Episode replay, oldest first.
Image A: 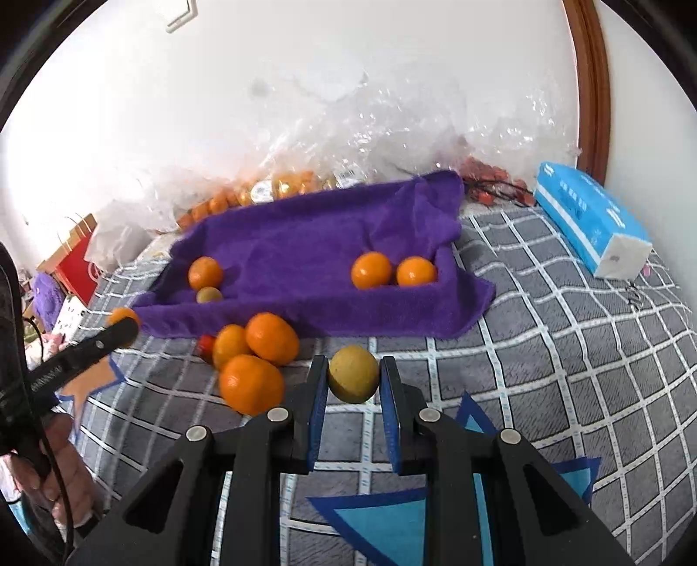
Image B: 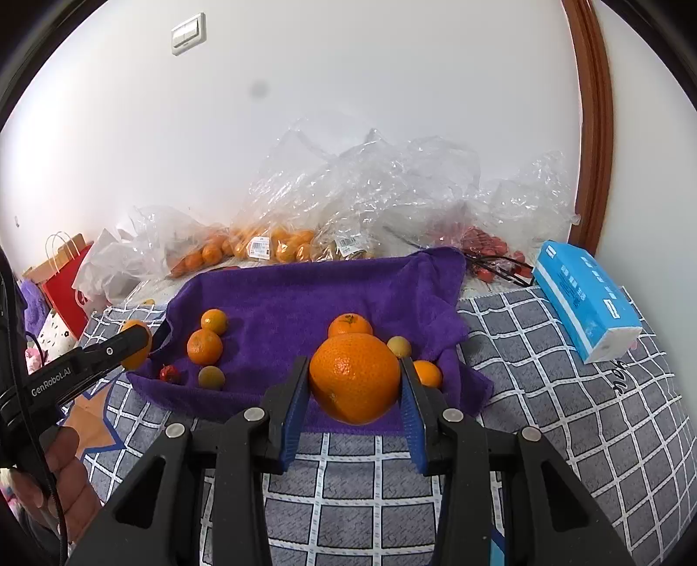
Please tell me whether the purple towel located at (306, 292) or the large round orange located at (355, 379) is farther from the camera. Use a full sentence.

In terms of distance to the camera, between the purple towel located at (306, 292) and the large round orange located at (355, 379) the larger belongs to the purple towel.

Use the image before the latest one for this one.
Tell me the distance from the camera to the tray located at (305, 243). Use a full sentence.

The camera is separated from the tray located at (305, 243) by 12.1 in.

